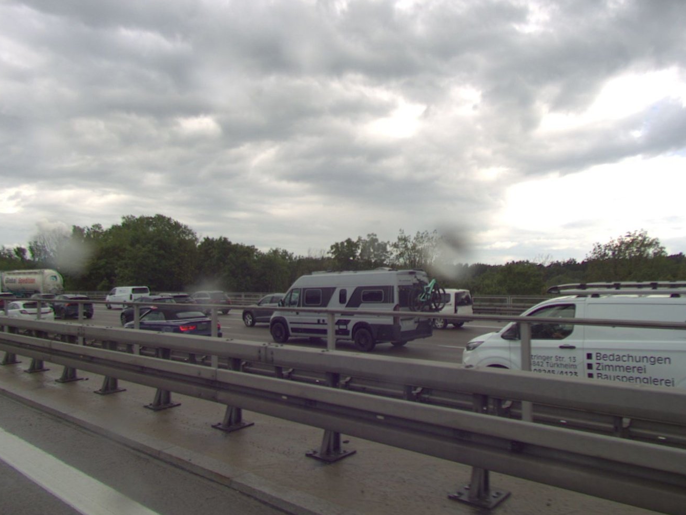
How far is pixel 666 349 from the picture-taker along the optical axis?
288 inches

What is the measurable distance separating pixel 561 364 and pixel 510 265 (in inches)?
2409

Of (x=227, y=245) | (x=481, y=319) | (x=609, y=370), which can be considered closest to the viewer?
(x=481, y=319)

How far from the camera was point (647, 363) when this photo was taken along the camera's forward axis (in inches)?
293

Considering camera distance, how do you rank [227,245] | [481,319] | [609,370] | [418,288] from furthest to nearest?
[227,245], [418,288], [609,370], [481,319]

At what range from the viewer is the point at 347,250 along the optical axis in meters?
70.9

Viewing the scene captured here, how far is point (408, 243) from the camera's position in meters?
74.0

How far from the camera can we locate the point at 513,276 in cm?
6757

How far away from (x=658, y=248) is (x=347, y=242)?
143ft

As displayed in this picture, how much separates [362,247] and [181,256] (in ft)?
84.5

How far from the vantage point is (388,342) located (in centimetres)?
1598

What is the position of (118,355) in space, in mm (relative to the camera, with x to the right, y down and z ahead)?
(-5713, 2418, 13319)

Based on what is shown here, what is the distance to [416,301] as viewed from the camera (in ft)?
51.1

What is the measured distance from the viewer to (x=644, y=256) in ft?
237

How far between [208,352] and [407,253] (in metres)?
55.9

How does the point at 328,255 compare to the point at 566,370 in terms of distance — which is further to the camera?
the point at 328,255

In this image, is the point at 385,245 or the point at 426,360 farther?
the point at 385,245

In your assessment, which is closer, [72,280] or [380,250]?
[380,250]

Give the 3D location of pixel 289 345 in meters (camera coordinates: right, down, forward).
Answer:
(-1.92, 3.09, 18.79)

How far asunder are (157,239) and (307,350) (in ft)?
217

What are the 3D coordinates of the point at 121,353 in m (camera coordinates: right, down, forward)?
(-5.61, 2.37, 13.27)

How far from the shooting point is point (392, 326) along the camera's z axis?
15.7m

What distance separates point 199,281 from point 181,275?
6079 mm
